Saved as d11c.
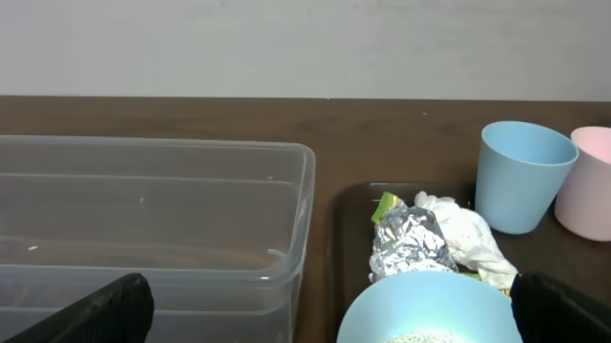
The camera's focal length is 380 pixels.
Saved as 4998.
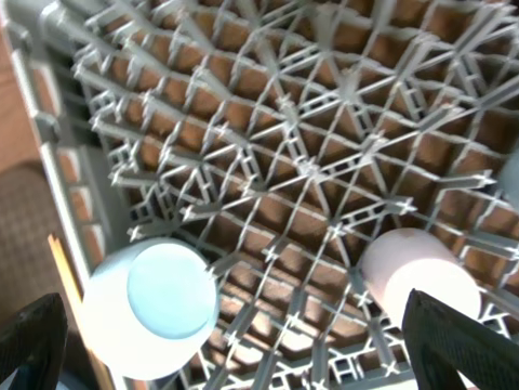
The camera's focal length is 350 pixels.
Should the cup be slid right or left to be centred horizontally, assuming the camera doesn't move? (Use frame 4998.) Right
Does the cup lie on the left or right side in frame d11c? Right
